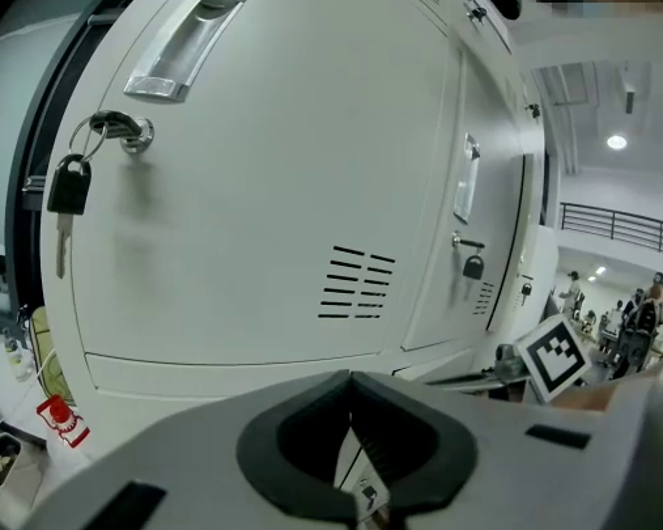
Operator: Estimate how far the padlock located at (472,268) lies from the point at (202,170) in the physical scene.
Robot: Around 256 mm, point to point.
Operator: Is the point at (492,427) or is the padlock located at (472,268) the farther one from the camera?
Robot: The padlock located at (472,268) is the more distant one.
Operator: Depth-wise, the point at (502,221) or the point at (216,229): which comes first?
Robot: Looks like the point at (216,229).
Operator: I'm checking: the point at (273,115) further than 200 mm from the camera?
Robot: No
Operator: Distance of the point at (415,326) from the lens?
Robot: Somewhere near 210 mm.
